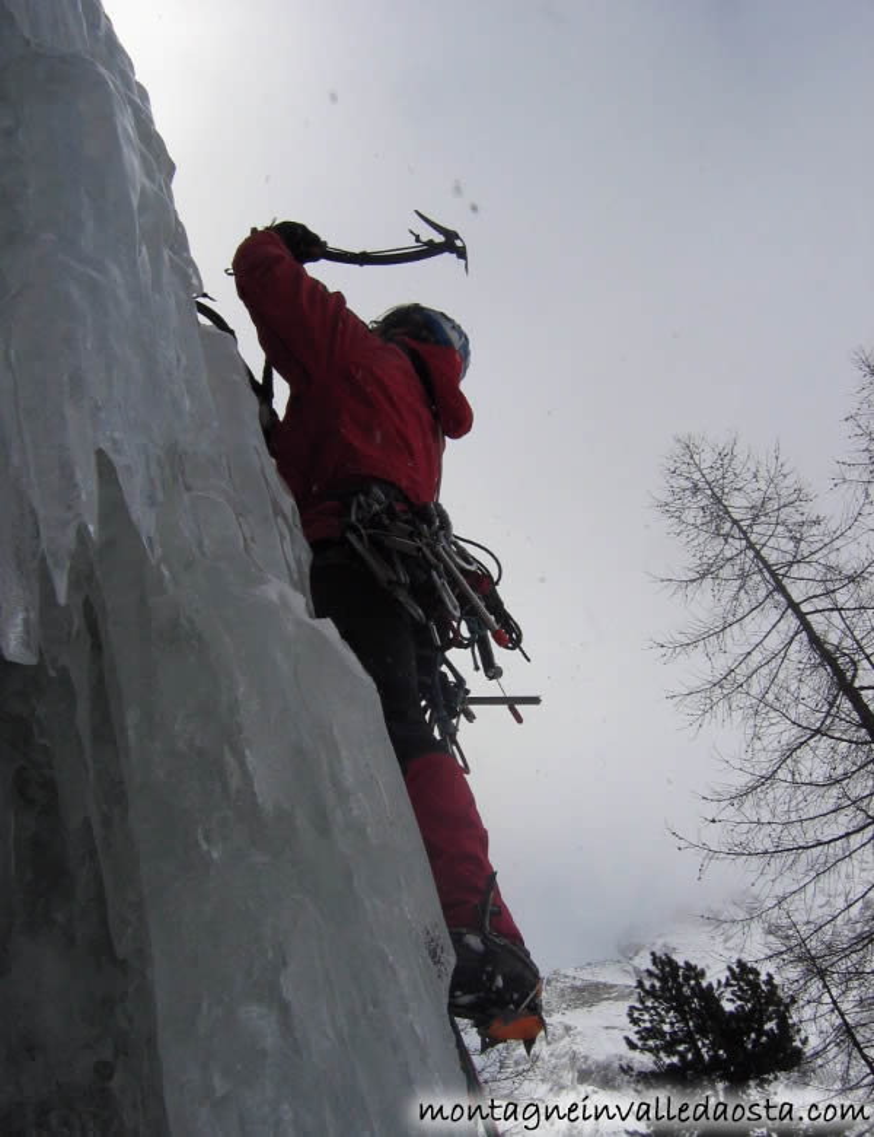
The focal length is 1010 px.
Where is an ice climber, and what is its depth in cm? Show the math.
Pixel: (338, 461)
Edge pixels: (303, 228), (501, 1038)
Apparent size = sqrt((501 - 303)^2 + (1038 - 228)^2) = 834 px
True size: about 185.1 cm
Distance = focal length * true size / apparent size = 1010 * 185.1 / 834 = 224.2 cm
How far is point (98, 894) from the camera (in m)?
1.431
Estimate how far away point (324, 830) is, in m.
1.424
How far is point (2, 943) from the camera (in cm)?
142.7
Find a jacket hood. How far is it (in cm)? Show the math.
Pixel: (446, 387)
Edge pixels: (430, 344), (463, 435)
Apparent size = sqrt((463 - 430)^2 + (435 - 344)^2) = 97 px
True size: about 24.2 cm
Distance = focal length * true size / apparent size = 1010 * 24.2 / 97 = 252.0 cm
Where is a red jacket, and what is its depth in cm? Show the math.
Pixel: (344, 389)
Edge pixels: (248, 238), (417, 503)
Apparent size = sqrt((417 - 248)^2 + (503 - 238)^2) = 314 px
True size: about 70.9 cm
Distance = focal length * true size / apparent size = 1010 * 70.9 / 314 = 228.1 cm
